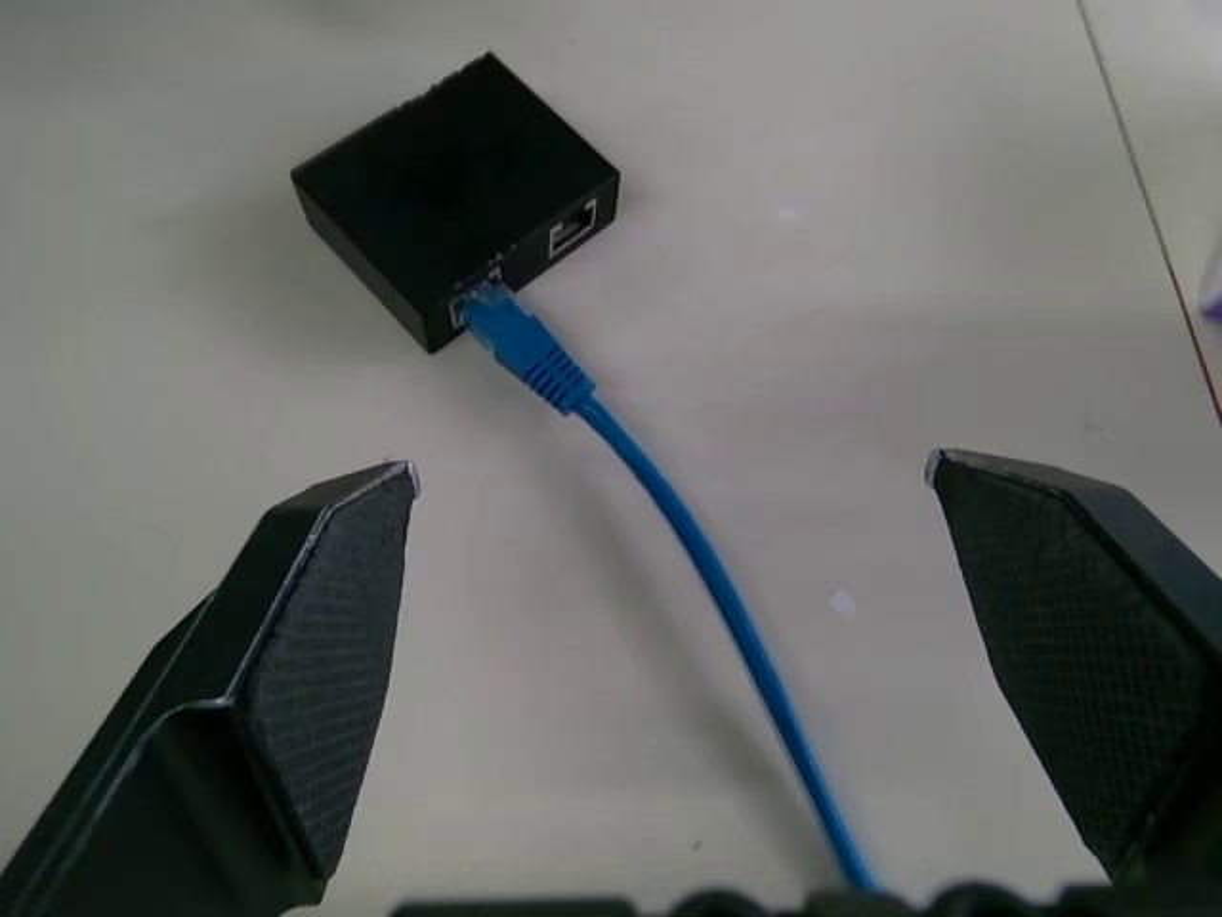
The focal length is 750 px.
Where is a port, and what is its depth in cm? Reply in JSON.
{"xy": [575, 228], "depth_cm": 19.9}
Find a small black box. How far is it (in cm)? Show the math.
Position in the image: (468, 186)
Endpoints: (399, 108), (525, 283)
Apparent size = √((525 - 399)² + (283 - 108)²) = 216 px
Physical size ≈ 5.6 cm
Distance from the camera = focal length × physical size / apparent size = 750 × 5.6 / 216 = 19.4 cm
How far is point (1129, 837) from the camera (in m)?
0.07
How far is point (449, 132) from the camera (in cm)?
19.3
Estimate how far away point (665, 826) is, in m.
0.16
